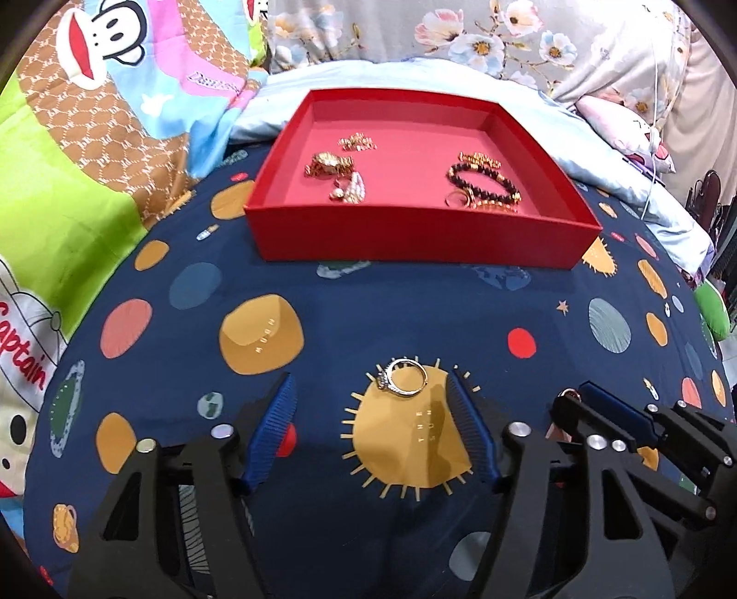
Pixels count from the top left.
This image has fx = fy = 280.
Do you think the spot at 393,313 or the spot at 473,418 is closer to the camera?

The spot at 473,418

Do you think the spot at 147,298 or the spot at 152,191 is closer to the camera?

The spot at 147,298

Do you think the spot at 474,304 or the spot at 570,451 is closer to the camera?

The spot at 570,451

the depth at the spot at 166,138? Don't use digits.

Twenty-six centimetres

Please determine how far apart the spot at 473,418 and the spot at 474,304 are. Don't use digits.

Nine centimetres

